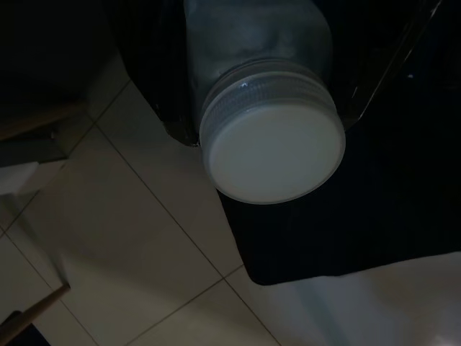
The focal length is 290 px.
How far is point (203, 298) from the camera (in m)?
0.837
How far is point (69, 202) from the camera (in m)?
0.887
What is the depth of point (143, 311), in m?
0.888
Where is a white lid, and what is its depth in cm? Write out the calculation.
Position in the image: (272, 140)
Edge pixels: (204, 161), (336, 113)
Apparent size = sqrt((336 - 204)**2 + (161 - 113)**2) = 140 px
True size ~ 3.1 cm
Depth = focal length * true size / apparent size = 290 * 3.1 / 140 = 6.4 cm
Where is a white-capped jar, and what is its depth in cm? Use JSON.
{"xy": [268, 122], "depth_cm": 5.9}
